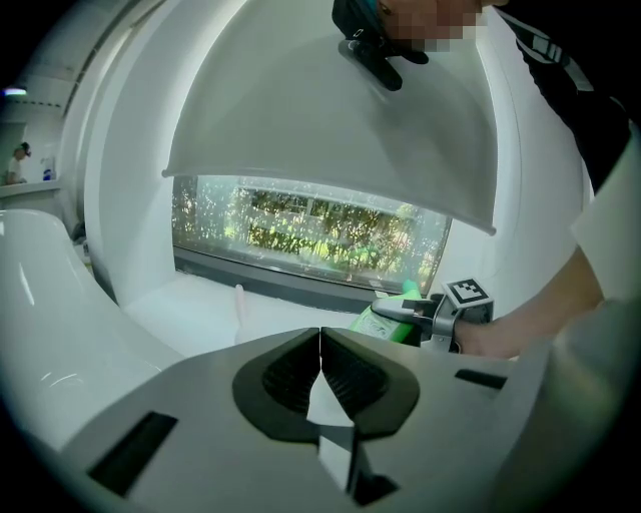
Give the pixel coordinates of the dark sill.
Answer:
<269, 279>
